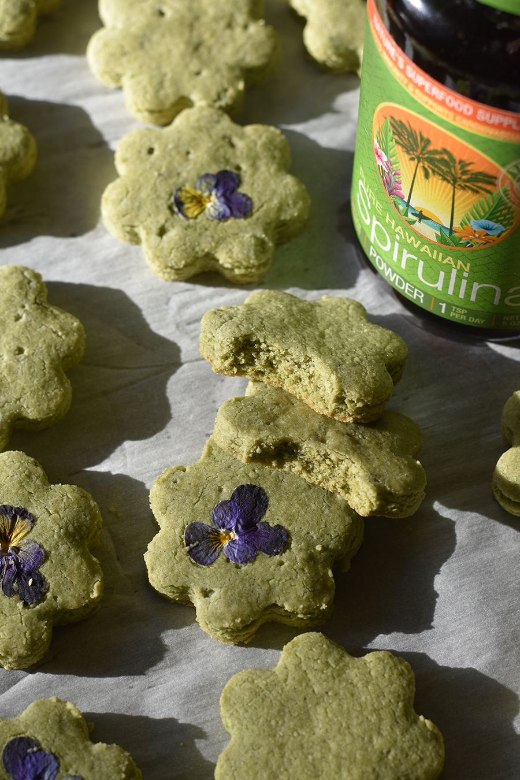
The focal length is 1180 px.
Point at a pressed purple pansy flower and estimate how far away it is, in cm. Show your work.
Position in the image: (236, 530)
Endpoints: (186, 546), (282, 526)
Size in the image = √((282 - 186)² + (546 - 526)²) = 98 px
Real size ≈ 2.9 cm
Distance = focal length × real size / size in the image = 1180 × 2.9 / 98 = 34.9 cm
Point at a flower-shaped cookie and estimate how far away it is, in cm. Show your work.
Position in the image: (248, 543)
Endpoints: (156, 519), (346, 568)
Size in the image = √((346 - 156)² + (568 - 519)²) = 196 px
Real size ≈ 5.8 cm
Distance = focal length × real size / size in the image = 1180 × 5.8 / 196 = 34.9 cm
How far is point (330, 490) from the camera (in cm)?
35.1
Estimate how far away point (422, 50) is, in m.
0.311
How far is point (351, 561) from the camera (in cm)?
36.0
